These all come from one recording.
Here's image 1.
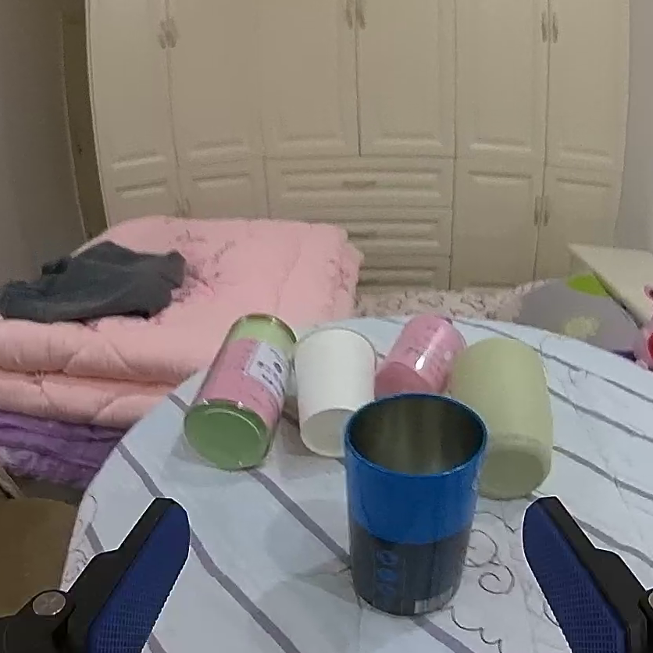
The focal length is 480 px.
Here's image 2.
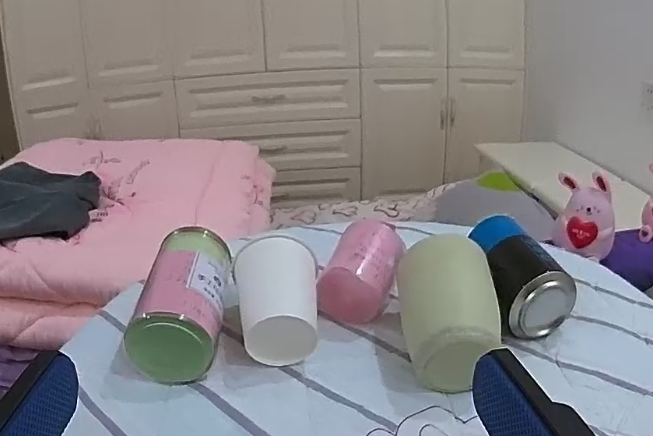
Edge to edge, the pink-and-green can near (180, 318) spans six centimetres.
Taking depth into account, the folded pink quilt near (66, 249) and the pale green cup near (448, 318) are eighty centimetres apart.
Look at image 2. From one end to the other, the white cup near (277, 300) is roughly eleven centimetres.
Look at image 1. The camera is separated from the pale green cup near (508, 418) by thirty centimetres.
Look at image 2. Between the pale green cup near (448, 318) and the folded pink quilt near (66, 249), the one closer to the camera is the pale green cup.
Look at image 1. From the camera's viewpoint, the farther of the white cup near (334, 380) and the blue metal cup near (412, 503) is the white cup.
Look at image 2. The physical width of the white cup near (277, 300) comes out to six centimetres.
